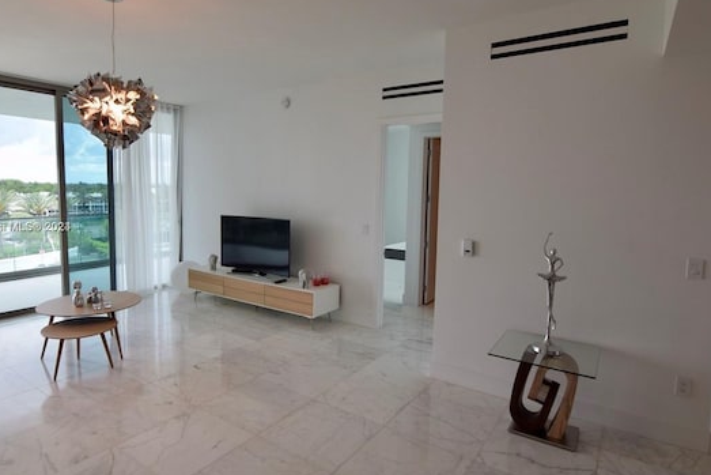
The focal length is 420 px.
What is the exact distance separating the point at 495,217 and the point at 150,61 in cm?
367

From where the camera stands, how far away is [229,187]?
6.09m

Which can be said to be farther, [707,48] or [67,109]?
[67,109]

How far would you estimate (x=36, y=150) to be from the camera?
500cm

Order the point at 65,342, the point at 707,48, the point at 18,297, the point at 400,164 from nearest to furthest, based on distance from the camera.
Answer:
the point at 707,48 < the point at 65,342 < the point at 18,297 < the point at 400,164

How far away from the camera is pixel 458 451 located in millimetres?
2714

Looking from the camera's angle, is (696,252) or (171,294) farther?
(171,294)

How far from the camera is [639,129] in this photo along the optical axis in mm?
2827

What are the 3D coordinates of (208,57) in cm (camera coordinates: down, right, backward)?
(-178, -146, -408)

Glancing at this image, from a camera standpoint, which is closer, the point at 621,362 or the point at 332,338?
the point at 621,362

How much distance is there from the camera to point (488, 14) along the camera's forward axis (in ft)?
10.2

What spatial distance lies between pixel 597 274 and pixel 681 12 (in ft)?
5.24

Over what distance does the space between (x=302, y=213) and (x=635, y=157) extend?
141 inches

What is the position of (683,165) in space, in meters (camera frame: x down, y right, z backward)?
(-0.45, 2.02, -2.74)

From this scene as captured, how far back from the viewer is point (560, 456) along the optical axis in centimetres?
271

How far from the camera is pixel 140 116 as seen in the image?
285 centimetres

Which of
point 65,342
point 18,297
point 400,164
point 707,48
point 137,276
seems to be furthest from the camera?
point 400,164

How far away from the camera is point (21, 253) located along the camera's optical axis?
5.06 metres

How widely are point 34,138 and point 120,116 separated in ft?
10.7

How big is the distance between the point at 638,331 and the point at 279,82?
4351 mm

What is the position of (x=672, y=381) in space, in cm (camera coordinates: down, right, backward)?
(92, 203, -287)

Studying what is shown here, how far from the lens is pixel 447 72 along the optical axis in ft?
11.3

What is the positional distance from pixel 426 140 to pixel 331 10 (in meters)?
2.97
